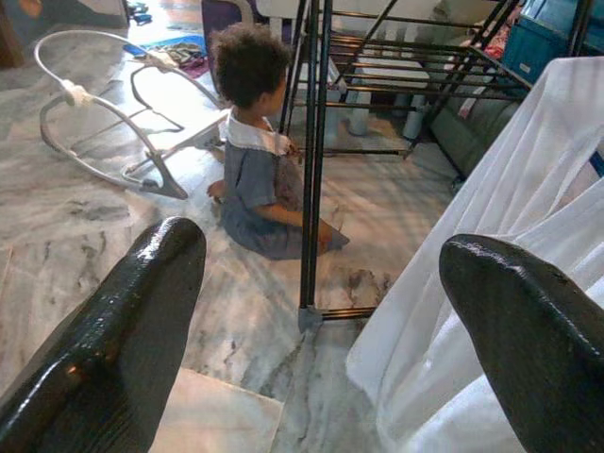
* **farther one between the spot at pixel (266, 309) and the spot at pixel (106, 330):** the spot at pixel (266, 309)
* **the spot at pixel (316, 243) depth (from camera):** 849 mm
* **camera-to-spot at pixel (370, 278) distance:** 1091 mm
